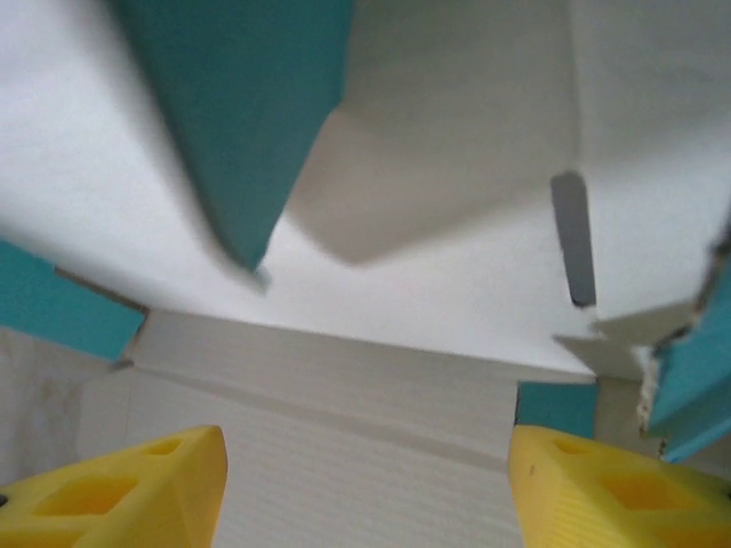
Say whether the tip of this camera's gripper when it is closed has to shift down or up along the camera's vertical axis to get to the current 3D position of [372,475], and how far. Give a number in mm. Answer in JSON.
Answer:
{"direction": "down", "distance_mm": 29}

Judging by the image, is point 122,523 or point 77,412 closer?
point 122,523

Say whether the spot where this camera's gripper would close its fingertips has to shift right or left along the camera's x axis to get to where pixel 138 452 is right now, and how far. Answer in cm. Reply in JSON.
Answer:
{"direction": "left", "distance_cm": 4.0}

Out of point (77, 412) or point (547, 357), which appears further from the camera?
point (77, 412)

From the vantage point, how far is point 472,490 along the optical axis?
0.425ft

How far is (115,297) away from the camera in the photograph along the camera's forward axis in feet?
0.662

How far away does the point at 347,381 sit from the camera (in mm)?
154

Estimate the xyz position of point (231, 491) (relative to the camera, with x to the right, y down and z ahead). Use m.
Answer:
(-0.053, 0.084, 0.177)

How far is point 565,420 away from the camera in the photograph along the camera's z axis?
0.394ft

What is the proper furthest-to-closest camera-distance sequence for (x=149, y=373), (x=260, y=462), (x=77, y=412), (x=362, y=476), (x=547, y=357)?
(x=77, y=412)
(x=149, y=373)
(x=260, y=462)
(x=362, y=476)
(x=547, y=357)

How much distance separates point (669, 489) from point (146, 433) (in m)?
0.207

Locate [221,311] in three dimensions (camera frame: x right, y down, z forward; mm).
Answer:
(-57, 13, 178)

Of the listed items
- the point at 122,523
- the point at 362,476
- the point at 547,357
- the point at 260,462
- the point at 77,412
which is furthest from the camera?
the point at 77,412

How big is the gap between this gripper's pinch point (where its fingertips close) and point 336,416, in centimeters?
6.4

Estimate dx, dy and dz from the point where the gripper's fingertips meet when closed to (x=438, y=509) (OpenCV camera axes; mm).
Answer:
(21, 34, 41)

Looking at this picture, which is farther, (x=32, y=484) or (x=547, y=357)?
(x=547, y=357)

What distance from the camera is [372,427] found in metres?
0.148

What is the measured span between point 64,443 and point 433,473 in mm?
214

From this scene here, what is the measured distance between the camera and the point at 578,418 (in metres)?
0.119

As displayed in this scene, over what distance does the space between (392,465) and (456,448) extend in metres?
0.023

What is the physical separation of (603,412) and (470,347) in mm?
38

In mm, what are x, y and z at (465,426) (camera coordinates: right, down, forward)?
(29, 44, 132)

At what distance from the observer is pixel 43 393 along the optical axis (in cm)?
25.6

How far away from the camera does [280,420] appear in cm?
16.7

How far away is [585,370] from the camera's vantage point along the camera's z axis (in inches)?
4.75

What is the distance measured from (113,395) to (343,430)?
0.448 ft

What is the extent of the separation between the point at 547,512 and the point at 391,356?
0.248 ft
